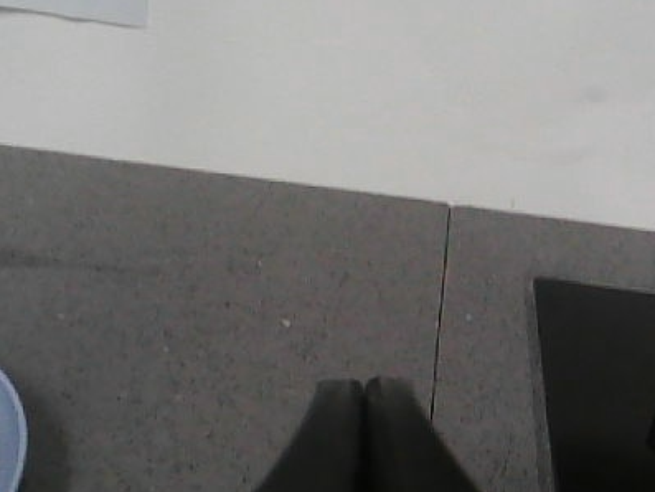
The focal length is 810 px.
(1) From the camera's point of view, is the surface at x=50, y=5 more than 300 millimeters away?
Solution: yes
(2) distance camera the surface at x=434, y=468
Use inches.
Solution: ~3.6 inches
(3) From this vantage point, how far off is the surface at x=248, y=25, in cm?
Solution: ~60.0 centimeters
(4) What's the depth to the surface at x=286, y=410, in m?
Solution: ~0.425 meters
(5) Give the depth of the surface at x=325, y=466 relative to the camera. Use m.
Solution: ~0.090 meters
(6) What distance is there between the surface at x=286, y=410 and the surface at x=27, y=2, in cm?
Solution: ~38.5 centimeters
